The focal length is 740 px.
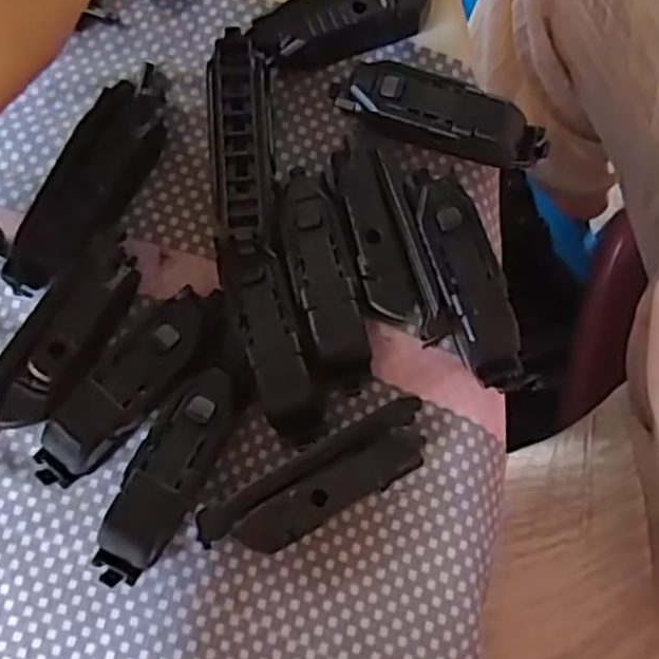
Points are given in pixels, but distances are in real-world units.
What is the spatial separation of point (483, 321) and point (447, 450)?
48mm

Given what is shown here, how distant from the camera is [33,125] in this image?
27.9cm

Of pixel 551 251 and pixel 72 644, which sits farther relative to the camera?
pixel 551 251

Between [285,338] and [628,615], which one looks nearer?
[285,338]

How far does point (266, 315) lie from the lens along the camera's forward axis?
0.249m

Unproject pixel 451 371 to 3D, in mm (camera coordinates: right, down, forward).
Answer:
(44, 14, 264)

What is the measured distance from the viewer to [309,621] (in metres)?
0.256

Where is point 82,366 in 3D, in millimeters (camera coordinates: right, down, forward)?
(-79, 11, 250)

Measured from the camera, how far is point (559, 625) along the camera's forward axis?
32.1 cm

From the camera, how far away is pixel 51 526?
10.47 inches

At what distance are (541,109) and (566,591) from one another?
37.9cm

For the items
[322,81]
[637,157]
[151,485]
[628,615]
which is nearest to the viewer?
[151,485]

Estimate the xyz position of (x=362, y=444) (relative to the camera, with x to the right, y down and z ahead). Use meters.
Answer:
(0.011, 0.036, 0.246)

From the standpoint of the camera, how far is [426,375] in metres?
0.264

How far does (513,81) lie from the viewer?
57.5 cm

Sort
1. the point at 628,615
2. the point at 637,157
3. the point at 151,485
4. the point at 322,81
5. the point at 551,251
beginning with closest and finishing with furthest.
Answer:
the point at 151,485 < the point at 322,81 < the point at 628,615 < the point at 637,157 < the point at 551,251

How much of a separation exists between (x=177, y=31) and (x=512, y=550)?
264 millimetres

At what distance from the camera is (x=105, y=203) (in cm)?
25.9

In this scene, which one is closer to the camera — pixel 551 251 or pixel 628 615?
pixel 628 615

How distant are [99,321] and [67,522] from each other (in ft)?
0.227

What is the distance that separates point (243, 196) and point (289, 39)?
0.063m

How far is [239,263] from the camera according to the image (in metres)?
0.252

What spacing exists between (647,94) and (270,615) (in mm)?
351
